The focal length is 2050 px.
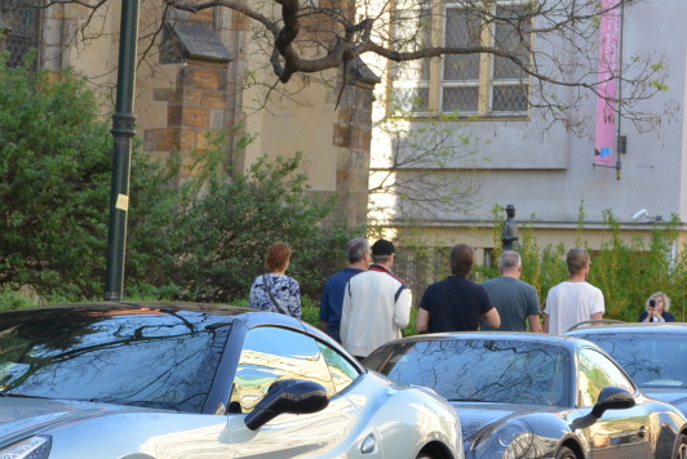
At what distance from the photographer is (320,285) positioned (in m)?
27.4

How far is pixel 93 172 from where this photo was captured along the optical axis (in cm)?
2242

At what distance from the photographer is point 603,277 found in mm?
38383

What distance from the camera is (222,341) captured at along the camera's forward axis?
8.71 m

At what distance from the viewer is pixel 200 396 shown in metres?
8.31

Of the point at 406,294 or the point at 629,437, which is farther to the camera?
the point at 406,294

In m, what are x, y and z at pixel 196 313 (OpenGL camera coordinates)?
(-0.64, -0.37, -9.02)

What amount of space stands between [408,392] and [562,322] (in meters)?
9.09

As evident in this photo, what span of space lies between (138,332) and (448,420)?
205 cm

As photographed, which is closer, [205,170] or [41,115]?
[41,115]

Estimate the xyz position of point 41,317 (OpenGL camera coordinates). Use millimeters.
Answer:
(-1332, -391, -9058)

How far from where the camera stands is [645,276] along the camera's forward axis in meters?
38.5

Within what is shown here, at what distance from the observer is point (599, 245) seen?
151 feet

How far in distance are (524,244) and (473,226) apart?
26.9 feet

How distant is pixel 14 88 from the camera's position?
73.4 feet

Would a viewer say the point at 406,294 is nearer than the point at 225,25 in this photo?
Yes

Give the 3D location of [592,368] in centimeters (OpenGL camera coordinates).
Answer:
(158, -88, -1305)

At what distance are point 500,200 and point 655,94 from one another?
15.2 ft

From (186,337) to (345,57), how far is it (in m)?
12.7

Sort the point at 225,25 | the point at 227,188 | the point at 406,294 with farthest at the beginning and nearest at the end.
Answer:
the point at 225,25 > the point at 227,188 > the point at 406,294

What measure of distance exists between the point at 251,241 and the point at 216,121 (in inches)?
259

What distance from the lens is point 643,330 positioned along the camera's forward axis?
16383 millimetres

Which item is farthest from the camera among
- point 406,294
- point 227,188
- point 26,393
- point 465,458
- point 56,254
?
point 227,188
